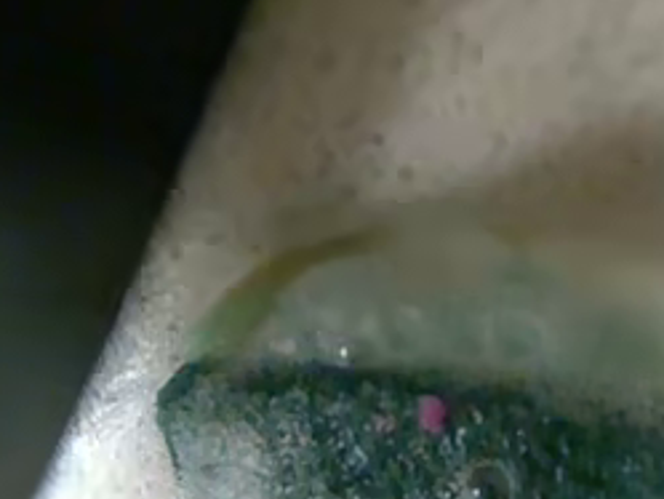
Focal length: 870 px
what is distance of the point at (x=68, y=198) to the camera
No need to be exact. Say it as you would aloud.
Ten centimetres
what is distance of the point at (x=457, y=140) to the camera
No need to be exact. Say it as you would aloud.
Nine centimetres
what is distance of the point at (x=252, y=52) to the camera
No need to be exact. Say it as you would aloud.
Nine centimetres
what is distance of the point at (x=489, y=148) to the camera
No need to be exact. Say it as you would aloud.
Nine centimetres
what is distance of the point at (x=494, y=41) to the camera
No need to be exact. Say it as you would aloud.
Eight centimetres
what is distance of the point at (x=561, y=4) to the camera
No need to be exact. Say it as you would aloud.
Eight centimetres
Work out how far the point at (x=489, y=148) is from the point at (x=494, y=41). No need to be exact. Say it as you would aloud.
One centimetre
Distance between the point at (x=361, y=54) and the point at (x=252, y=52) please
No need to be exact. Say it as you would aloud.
One centimetre
